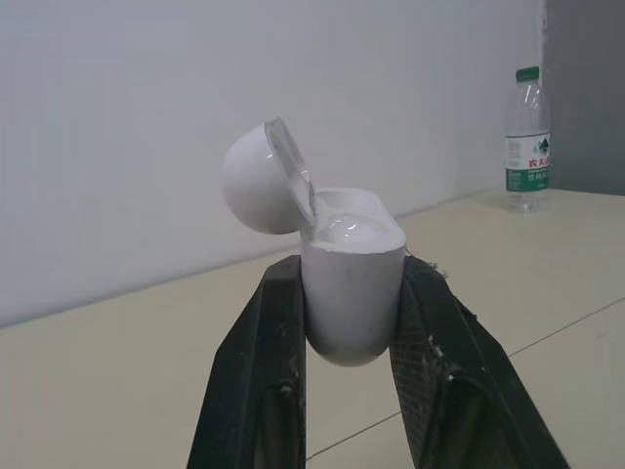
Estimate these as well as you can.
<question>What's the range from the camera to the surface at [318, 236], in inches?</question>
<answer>2.9in</answer>
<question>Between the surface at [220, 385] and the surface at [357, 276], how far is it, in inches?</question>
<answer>1.2in</answer>
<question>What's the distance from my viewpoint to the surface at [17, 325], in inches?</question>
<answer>19.8in</answer>
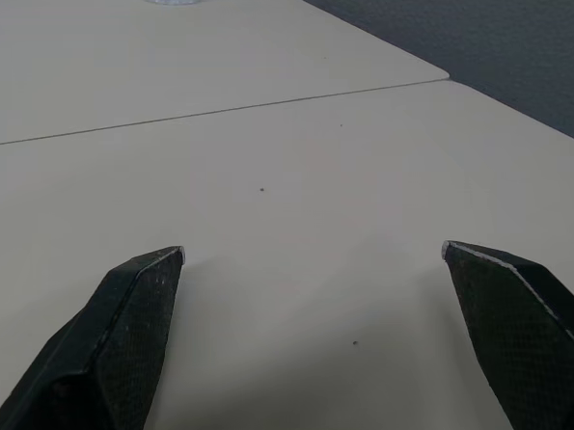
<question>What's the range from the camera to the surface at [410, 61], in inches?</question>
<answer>12.6in</answer>
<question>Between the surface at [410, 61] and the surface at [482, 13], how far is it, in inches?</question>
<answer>5.5in</answer>
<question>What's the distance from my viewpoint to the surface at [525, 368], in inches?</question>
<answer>2.7in</answer>
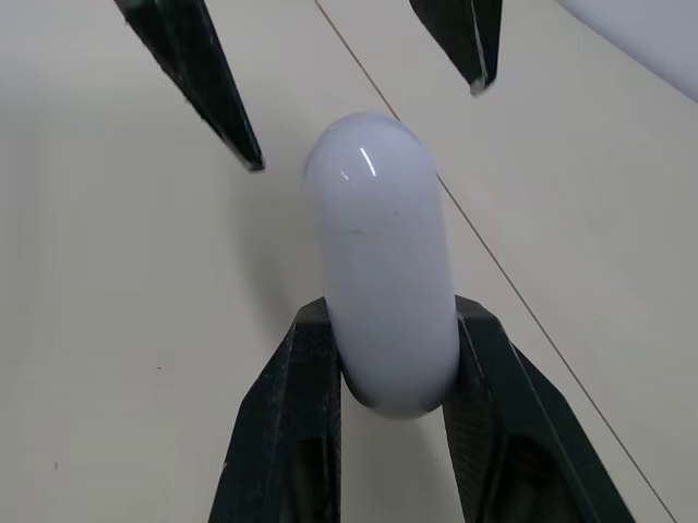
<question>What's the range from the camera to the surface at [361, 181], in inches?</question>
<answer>2.5in</answer>
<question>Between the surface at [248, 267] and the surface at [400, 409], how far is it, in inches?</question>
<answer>6.2in</answer>
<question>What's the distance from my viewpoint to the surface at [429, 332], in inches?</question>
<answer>2.7in</answer>
